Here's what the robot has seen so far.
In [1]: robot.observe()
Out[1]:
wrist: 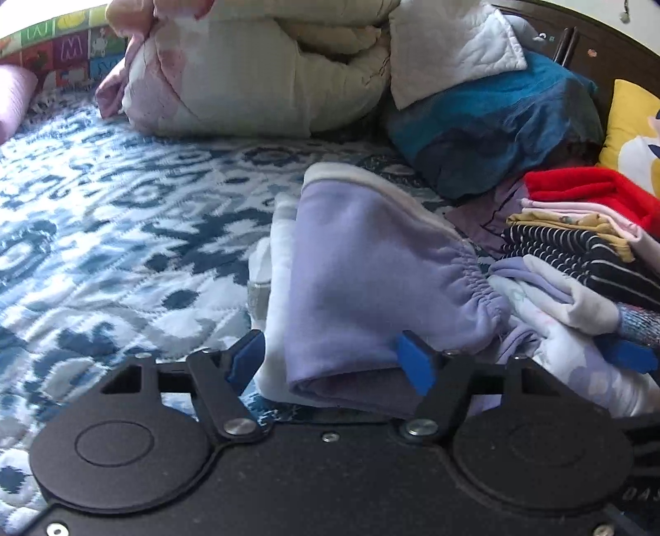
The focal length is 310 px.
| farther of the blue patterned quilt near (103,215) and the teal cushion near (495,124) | the teal cushion |
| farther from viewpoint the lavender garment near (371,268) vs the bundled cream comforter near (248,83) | the bundled cream comforter |
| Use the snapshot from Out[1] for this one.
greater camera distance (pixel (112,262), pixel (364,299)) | pixel (112,262) |
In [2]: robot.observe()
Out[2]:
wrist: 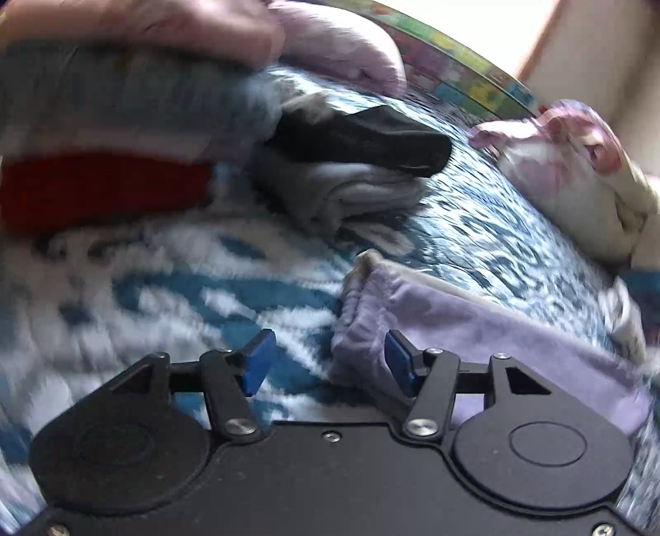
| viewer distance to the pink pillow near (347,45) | 85.4 cm |
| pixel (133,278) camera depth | 17.1 cm |
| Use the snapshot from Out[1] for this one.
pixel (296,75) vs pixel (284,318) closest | pixel (284,318) |
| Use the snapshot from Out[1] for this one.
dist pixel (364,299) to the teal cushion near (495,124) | 45.5 cm |
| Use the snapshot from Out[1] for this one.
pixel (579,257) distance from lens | 17.0 cm |
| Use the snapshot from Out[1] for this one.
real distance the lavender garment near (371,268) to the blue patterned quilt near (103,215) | 33.7 cm |
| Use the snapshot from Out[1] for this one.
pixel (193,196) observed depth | 35.6 cm |
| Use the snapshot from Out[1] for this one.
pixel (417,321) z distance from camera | 17.0 cm |
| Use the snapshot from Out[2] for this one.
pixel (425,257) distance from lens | 32.3 cm |
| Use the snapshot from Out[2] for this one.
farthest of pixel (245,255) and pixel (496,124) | pixel (496,124) |
